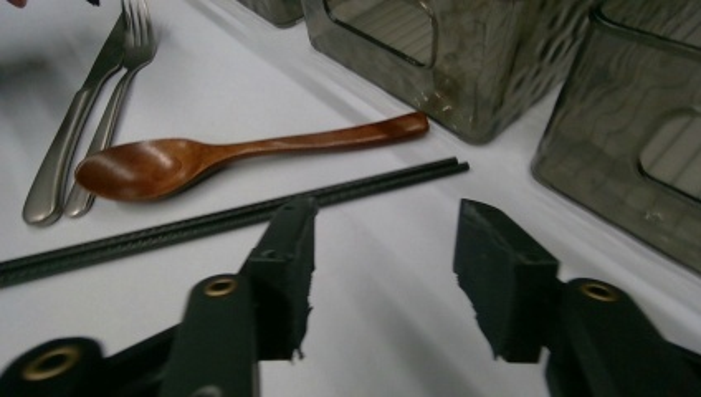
**Question:** What's the straight distance from the surface at <313, 146> over to the surface at <374, 151>?
**Answer:** 1.3 inches.

**Question:** Camera distance of the surface at <443, 316>?
**Answer:** 5.4 inches.

**Question:** Straight-line distance, the surface at <30, 50> to the surface at <301, 91>?
**Answer:** 10.2 inches.

**Question:** Looking at this photo, what's the depth of the surface at <313, 146>?
**Answer:** 7.4 inches.

**Question:** Is it the surface at <374, 151> or the surface at <301, 91> that's farther from the camera?
**Answer:** The surface at <301, 91>.

**Question:** the camera and the surface at <30, 50> more than 8 inches apart? Answer yes or no.
**Answer:** Yes.

**Question:** how far the surface at <549, 245> from the surface at <283, 98>
**Answer:** 6.6 inches.

**Question:** Which of these two is further from the camera: the surface at <283, 98>, the surface at <549, 245>?
**Answer:** The surface at <283, 98>.

